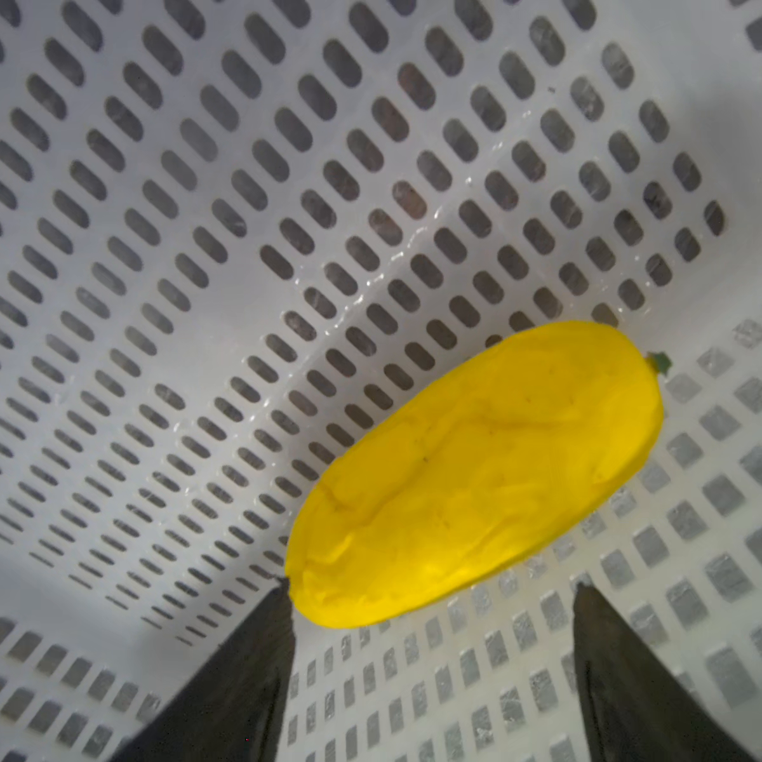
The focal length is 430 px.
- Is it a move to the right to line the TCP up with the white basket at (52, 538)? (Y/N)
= N
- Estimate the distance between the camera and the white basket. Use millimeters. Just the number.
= 169
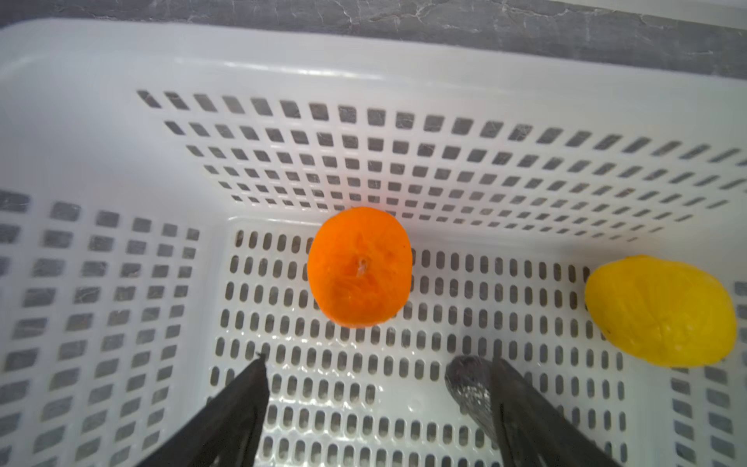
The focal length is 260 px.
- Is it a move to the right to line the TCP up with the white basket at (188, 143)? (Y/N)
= N
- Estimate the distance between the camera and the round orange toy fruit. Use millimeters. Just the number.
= 127
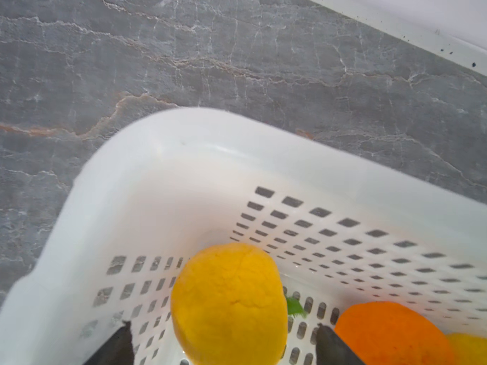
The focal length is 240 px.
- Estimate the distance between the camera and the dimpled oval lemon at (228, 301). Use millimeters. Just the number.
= 106
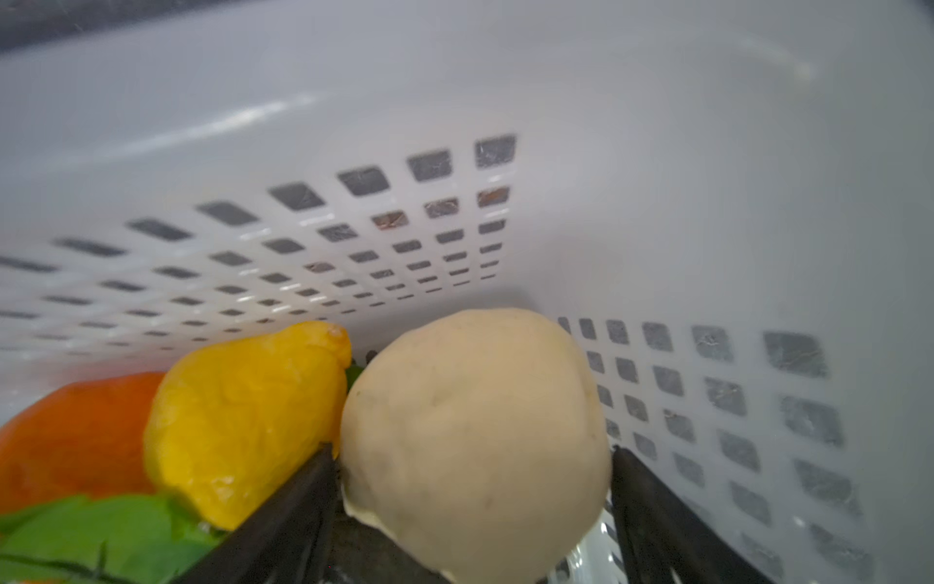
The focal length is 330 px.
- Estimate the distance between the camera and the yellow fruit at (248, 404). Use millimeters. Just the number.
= 86
